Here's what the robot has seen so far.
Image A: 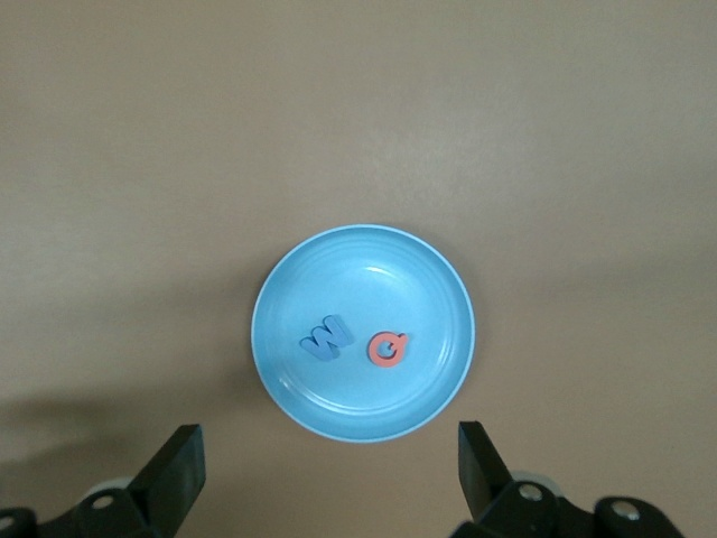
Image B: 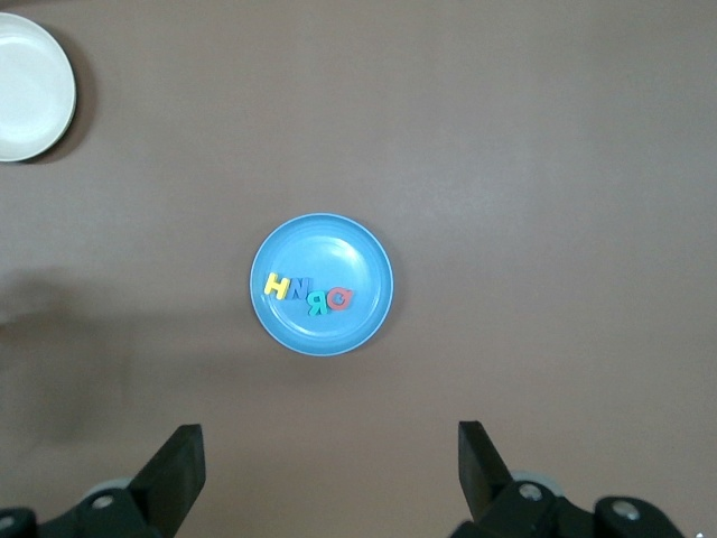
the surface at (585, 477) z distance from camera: 24.9 inches
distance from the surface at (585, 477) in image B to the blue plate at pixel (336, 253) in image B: 19.3 inches
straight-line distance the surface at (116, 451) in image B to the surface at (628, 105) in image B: 35.3 inches
